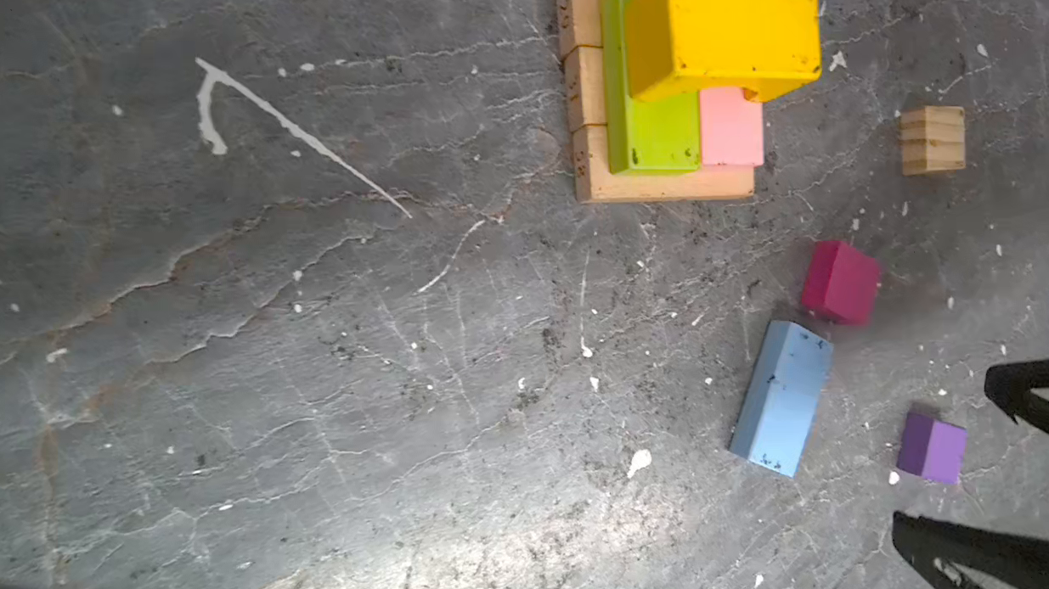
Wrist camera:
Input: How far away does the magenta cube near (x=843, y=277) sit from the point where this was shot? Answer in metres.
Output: 0.263 m
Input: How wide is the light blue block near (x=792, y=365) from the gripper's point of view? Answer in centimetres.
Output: 3.2 cm
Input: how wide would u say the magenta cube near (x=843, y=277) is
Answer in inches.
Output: 1.3 in
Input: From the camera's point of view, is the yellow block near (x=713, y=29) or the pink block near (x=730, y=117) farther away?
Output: the pink block
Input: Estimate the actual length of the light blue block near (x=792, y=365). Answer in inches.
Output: 2.3 in
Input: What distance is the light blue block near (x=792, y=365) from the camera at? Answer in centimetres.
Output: 25.4 cm
